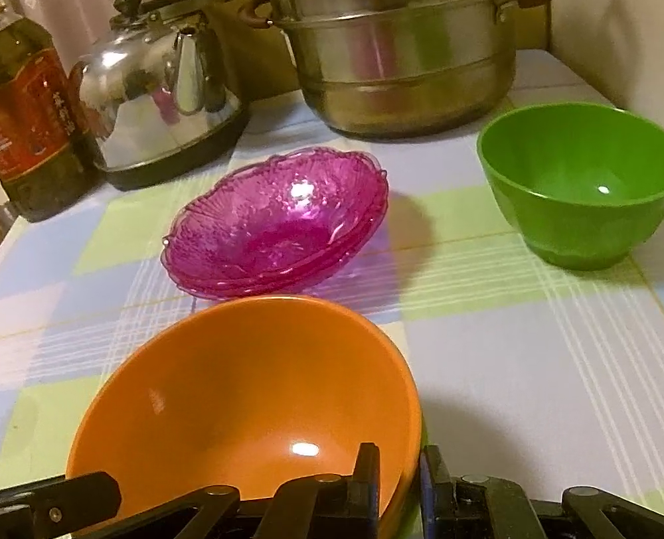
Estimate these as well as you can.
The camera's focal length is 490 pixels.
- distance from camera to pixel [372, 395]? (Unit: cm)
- about 18.7cm
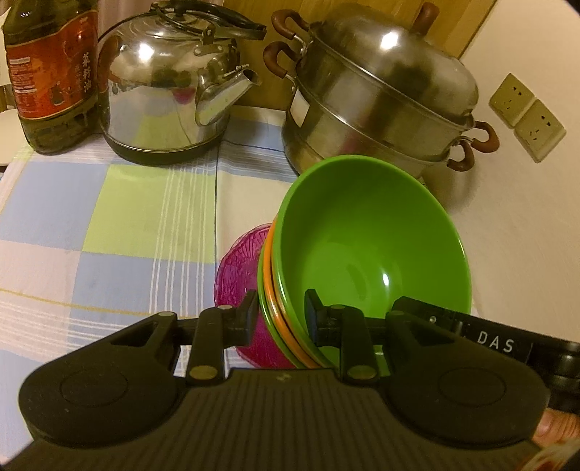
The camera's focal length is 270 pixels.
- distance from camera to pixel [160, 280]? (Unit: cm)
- about 29.4cm
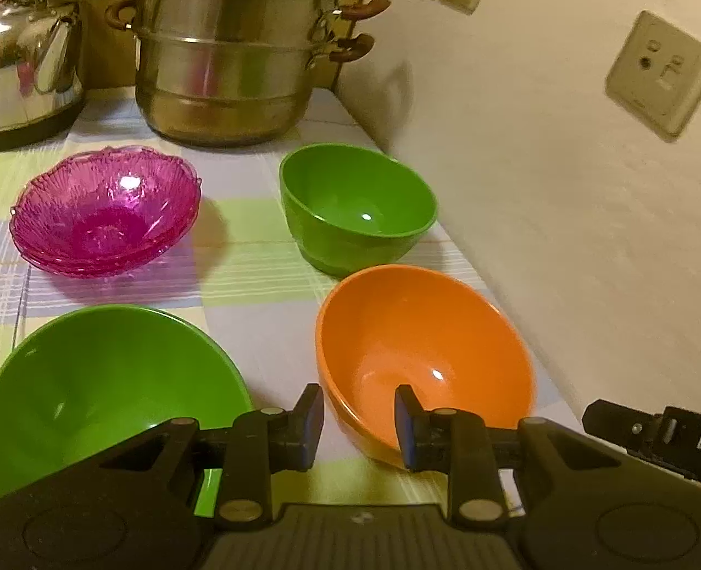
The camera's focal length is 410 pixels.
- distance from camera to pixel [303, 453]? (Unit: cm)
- about 9.5cm
